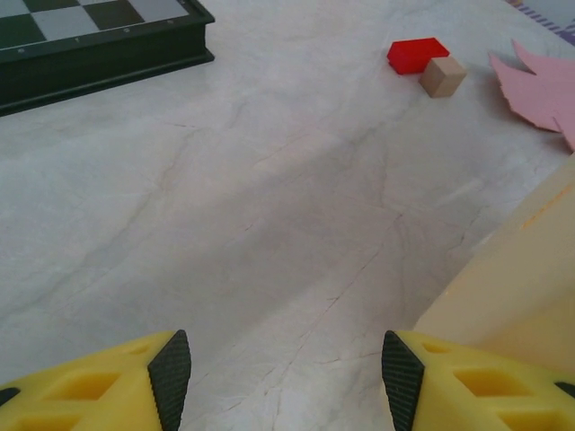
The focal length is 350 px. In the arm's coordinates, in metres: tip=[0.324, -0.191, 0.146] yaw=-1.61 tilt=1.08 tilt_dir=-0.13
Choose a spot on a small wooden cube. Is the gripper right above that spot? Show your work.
Small wooden cube: at (442, 75)
Spot straight below the gripper: (244, 411)
Gap right in the picture ~ 0.186 m
Gap up in the picture ~ 0.309 m
Picture right, in the arm's axes = (cos(yaw), sin(yaw)) = (cos(-1.61), sin(-1.61)) = (-0.039, -0.999)
Picture up, in the arm's axes = (-sin(yaw), cos(yaw)) = (0.999, -0.039)
Move = gap right * picture right + gap up * picture up = 0.186 * (-0.039, -0.999) + 0.309 * (0.999, -0.039) = (0.301, -0.198) m
Goal = tip + move = (0.324, -0.191) + (0.301, -0.198) = (0.625, -0.389) m
Distance to move = sqrt(0.301**2 + (-0.198)**2) = 0.360 m
Lined up (within 0.02 m)? 0.360 >= 0.02, so no
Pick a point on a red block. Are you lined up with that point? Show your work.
Red block: at (418, 54)
Spot straight below the gripper: (244, 411)
Gap right in the picture ~ 0.169 m
Gap up in the picture ~ 0.348 m
Picture right, in the arm's axes = (cos(yaw), sin(yaw)) = (cos(-1.61), sin(-1.61)) = (-0.039, -0.999)
Picture up, in the arm's axes = (-sin(yaw), cos(yaw)) = (0.999, -0.039)
Move = gap right * picture right + gap up * picture up = 0.169 * (-0.039, -0.999) + 0.348 * (0.999, -0.039) = (0.341, -0.182) m
Goal = tip + move = (0.324, -0.191) + (0.341, -0.182) = (0.665, -0.373) m
Distance to move = sqrt(0.341**2 + (-0.182)**2) = 0.387 m
Lined up (within 0.02 m)? 0.387 >= 0.02, so no
